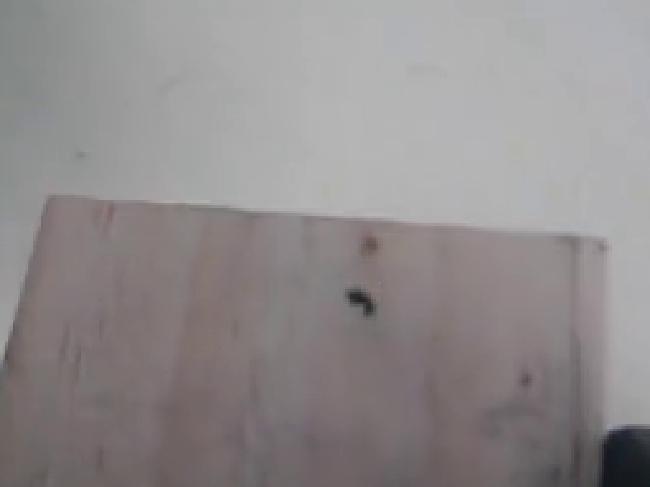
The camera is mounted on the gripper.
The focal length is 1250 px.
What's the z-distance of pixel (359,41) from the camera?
Around 28.8 cm.
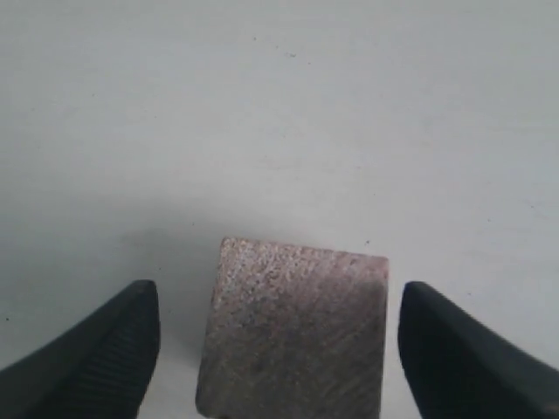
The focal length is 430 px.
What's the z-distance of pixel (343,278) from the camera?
Around 11.3 cm.
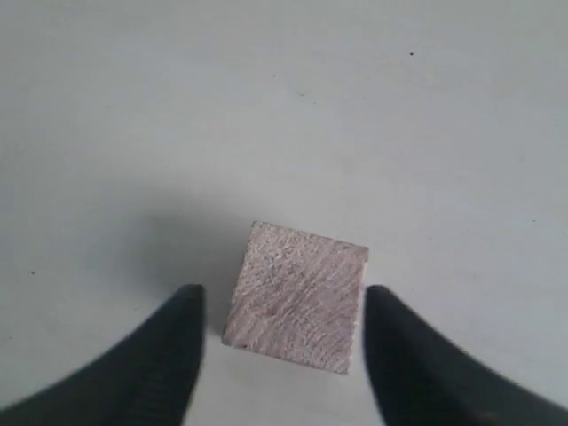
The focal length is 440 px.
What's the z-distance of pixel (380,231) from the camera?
Around 22.6 cm.
